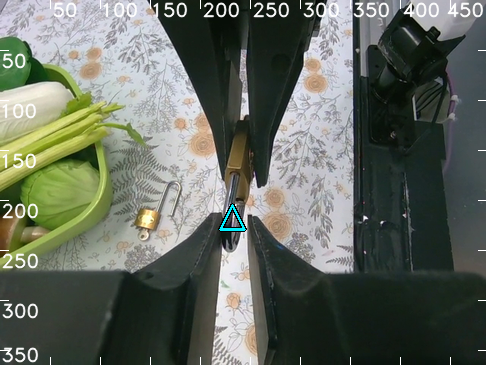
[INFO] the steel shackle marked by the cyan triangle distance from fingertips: 0.012 m
